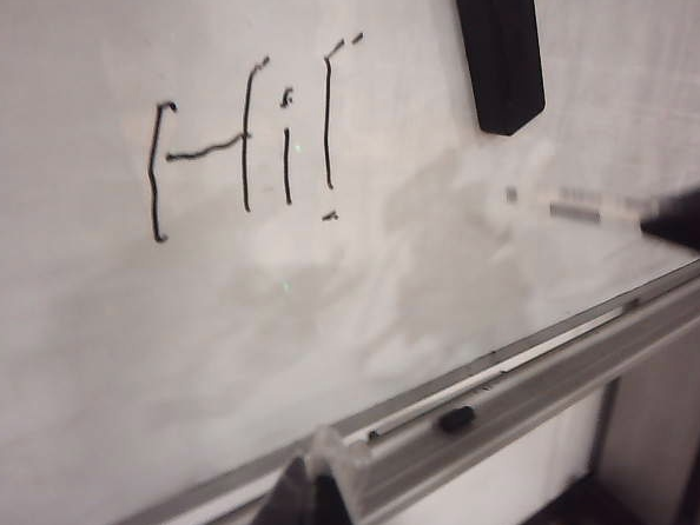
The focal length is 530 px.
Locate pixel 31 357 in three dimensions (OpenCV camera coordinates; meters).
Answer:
(-0.164, 0.049, 0.280)

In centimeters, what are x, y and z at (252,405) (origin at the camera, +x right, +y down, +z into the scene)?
(-7.0, 10.3, 38.5)

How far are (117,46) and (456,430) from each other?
1.365 feet

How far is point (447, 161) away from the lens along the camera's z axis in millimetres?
421

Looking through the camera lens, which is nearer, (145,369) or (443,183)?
(145,369)

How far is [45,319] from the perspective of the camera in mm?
278

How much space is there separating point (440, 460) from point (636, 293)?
1.413 feet

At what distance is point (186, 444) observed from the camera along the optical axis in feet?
1.184

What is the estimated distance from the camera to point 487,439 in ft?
1.618

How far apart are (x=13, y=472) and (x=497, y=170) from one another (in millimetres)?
404

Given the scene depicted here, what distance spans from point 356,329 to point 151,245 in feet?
0.595

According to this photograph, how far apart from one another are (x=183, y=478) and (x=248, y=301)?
132mm

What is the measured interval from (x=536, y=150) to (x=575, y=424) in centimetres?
115.7

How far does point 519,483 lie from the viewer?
1.321 meters

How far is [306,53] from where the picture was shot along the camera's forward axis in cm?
31.6

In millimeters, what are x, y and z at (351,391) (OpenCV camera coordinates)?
(2, 108, 447)

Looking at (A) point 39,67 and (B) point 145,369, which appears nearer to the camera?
(A) point 39,67

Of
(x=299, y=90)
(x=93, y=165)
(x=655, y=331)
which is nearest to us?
(x=93, y=165)

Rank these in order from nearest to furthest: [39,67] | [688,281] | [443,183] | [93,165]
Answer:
[39,67]
[93,165]
[443,183]
[688,281]

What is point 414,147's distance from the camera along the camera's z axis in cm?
39.4

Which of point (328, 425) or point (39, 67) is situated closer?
point (39, 67)

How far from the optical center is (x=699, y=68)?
62.9 centimetres

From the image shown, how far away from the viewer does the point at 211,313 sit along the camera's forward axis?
1.106 ft
